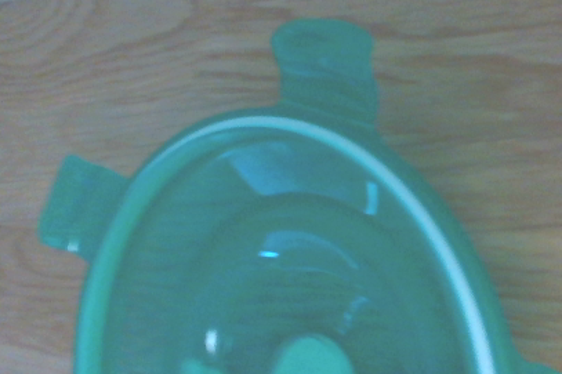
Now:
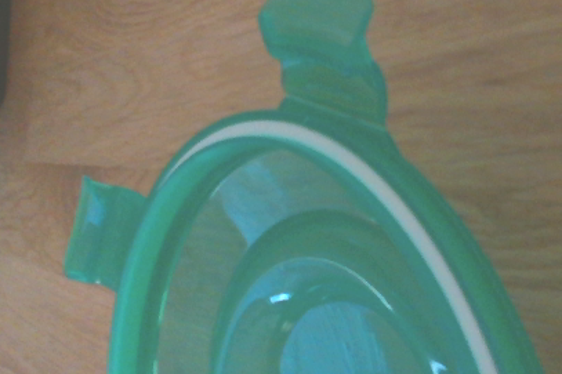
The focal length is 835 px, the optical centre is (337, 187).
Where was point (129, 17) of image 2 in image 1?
out of view
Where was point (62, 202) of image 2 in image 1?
out of view
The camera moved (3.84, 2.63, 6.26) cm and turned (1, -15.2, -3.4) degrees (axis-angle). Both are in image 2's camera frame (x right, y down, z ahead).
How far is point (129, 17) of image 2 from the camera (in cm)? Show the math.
In image 1: out of view, so can't triangulate
Estimated depth ≈ 35.2 cm
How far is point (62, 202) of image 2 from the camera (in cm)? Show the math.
In image 1: out of view, so can't triangulate
Estimated depth ≈ 39.0 cm
